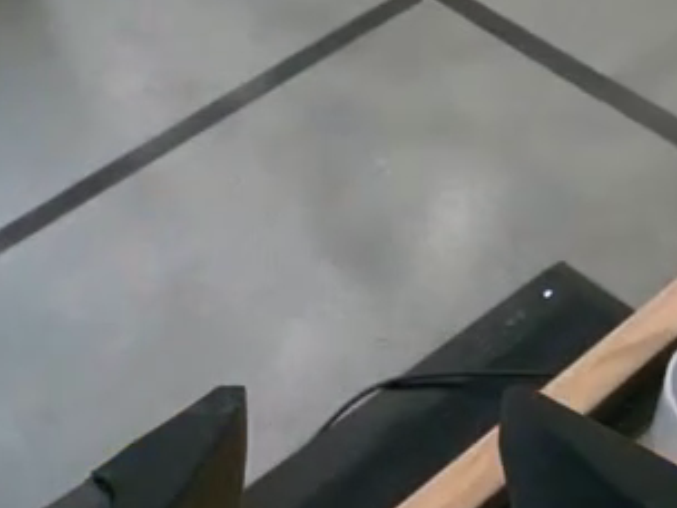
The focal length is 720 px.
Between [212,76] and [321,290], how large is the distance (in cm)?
78.8

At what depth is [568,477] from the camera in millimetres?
83

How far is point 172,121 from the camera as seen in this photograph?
1858 millimetres

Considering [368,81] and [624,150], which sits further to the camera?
[368,81]

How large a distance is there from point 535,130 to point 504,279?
430 mm

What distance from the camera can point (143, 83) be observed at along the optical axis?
6.477ft

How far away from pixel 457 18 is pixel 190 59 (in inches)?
28.82

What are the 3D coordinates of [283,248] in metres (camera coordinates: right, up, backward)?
(-0.118, 0.010, -1.550)

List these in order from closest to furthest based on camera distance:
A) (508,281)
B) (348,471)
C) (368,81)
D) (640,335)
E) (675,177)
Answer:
(640,335)
(348,471)
(508,281)
(675,177)
(368,81)

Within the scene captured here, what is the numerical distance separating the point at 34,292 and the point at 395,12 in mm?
1200

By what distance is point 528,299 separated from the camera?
2.584 ft

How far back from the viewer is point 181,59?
6.624 ft

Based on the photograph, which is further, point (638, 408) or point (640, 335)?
point (640, 335)

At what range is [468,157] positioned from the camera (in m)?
1.645

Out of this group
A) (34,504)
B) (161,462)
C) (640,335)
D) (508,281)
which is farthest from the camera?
(508,281)

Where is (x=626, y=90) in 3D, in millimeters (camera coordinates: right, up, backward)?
(670, 378, -1715)

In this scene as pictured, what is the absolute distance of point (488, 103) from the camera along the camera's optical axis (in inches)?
68.76

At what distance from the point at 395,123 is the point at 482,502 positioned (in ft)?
4.921

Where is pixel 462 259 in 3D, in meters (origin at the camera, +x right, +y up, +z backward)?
(0.249, -0.013, -1.472)

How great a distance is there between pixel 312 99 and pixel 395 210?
0.441m

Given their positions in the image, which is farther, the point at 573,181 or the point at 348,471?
the point at 573,181

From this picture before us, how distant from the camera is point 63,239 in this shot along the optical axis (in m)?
1.646

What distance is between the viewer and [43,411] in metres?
1.370
